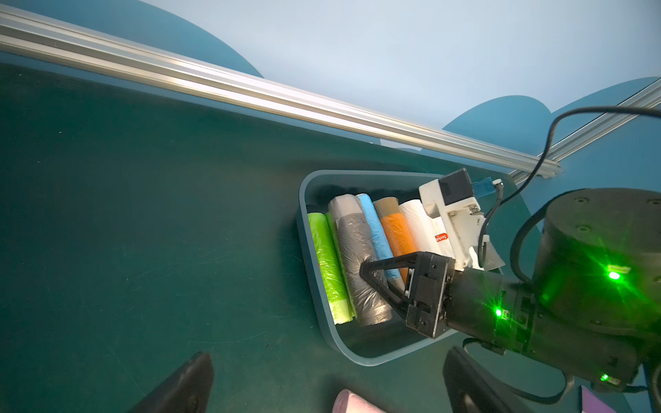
The Euclidean distance from the gripper fingertips to the blue roll at pixel (x=382, y=247) is 221 mm.
The left/right gap between the gripper fingers and the blue-grey storage box at pixel (x=377, y=182) measures 90 mm right.
Ignoring sideways offset, the blue-grey storage box at pixel (x=377, y=182) is ahead of the fingertips along the approach axis by 324 mm.
